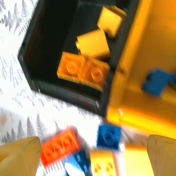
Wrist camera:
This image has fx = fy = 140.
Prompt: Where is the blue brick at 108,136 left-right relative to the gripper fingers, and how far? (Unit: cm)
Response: Approximately 2.1 cm right.

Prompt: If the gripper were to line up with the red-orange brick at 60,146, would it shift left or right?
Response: Left!

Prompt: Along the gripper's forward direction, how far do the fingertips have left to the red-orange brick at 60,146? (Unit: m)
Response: Something like 0.087 m.

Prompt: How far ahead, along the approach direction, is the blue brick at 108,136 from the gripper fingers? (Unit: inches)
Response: Approx. 3.1 in.

